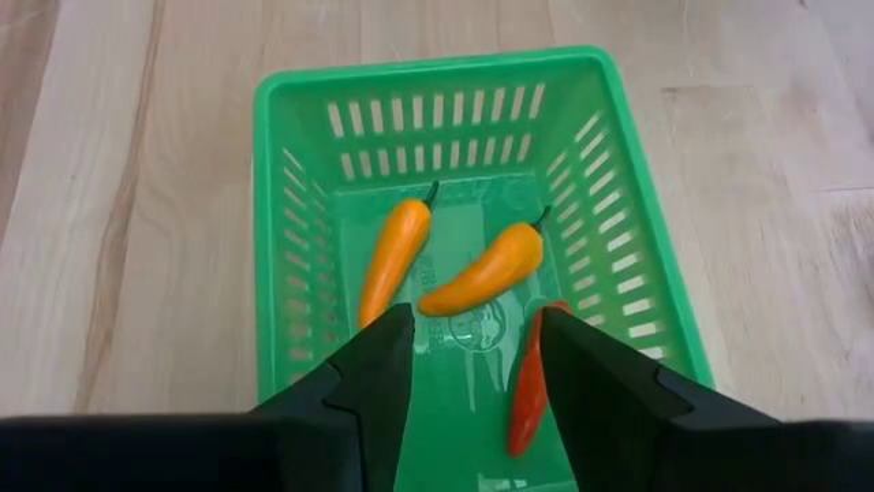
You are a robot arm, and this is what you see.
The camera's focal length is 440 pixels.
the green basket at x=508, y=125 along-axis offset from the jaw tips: 7.3 cm
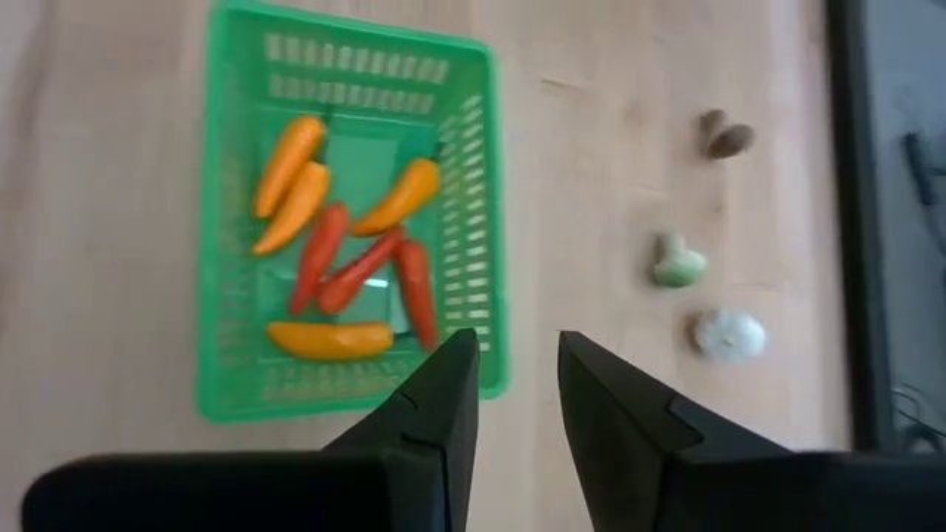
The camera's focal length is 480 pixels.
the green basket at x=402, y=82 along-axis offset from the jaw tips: 14.2 cm
